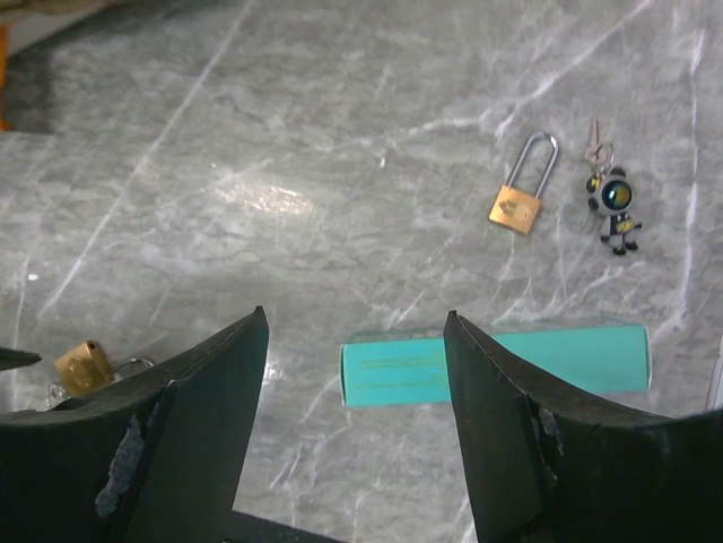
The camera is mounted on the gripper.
- Let me know the depth of the spot at (623,396). No need to be exact.
- 311mm.
- Can you measure the spot at (58,167) to the spot at (658,94)? No need to be exact.
- 459mm.
- Depth to the spot at (59,398), please. No need to be exact.
- 343mm.
- i need the depth for the spot at (658,94)
No need to be exact.
- 314mm.
